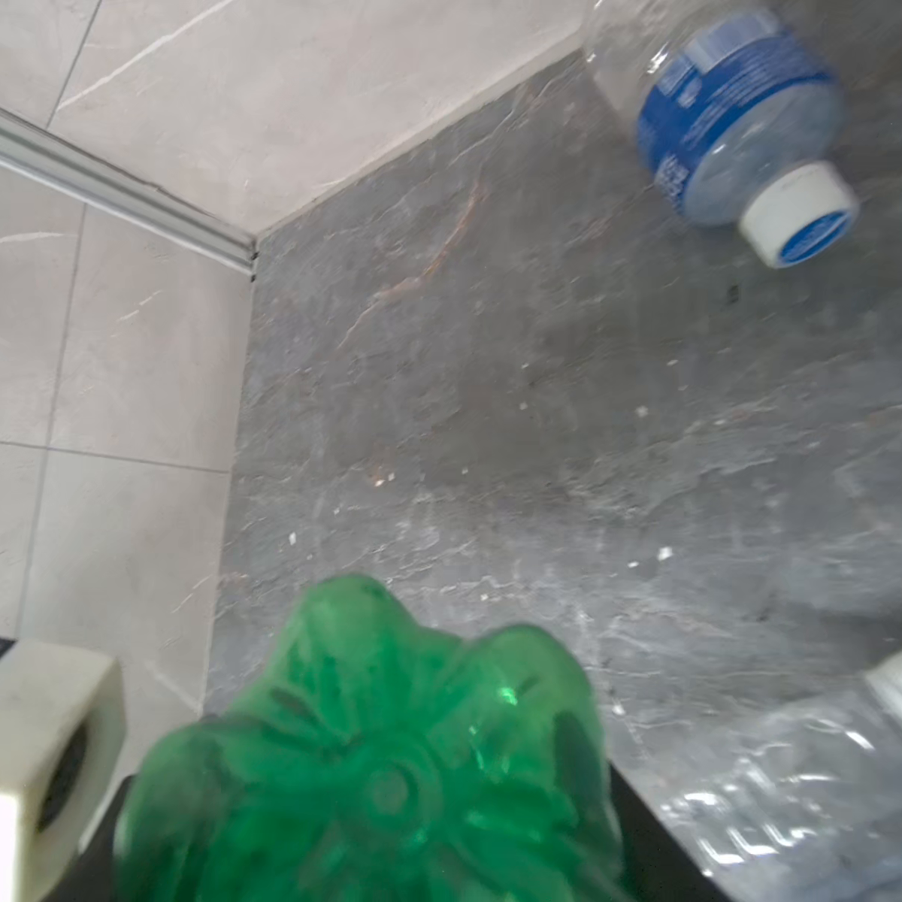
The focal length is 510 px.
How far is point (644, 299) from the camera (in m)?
0.274
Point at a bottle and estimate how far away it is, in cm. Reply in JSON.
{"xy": [722, 98], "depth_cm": 19.9}
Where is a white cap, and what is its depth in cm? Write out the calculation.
Location: (803, 211)
Edges: (773, 180), (824, 248)
Apparent span = √((824 - 773)² + (248 - 180)²) = 85 px
Real span ≈ 3.3 cm
Distance from the camera = focal length × real span / apparent span = 510 × 3.3 / 85 = 19.8 cm
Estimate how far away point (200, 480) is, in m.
0.665
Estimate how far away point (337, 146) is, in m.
0.489
